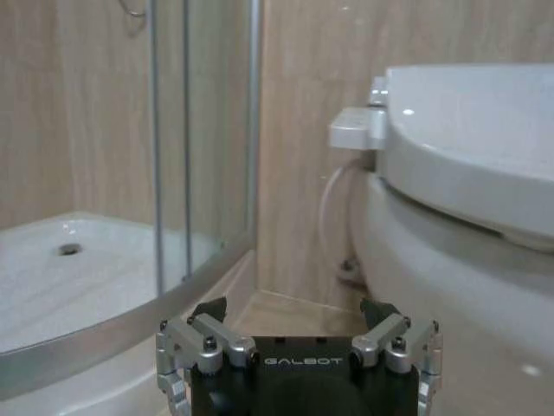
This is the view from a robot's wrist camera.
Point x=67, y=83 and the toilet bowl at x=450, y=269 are 1.48 metres apart.
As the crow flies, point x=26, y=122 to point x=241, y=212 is 0.87 metres.
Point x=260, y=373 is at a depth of 0.12 metres.
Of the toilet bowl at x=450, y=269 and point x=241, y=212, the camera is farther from point x=241, y=212.
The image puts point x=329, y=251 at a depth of 1.01 metres.
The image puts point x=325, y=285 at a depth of 1.03 metres.
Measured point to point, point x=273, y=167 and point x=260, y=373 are 0.92 metres apart.
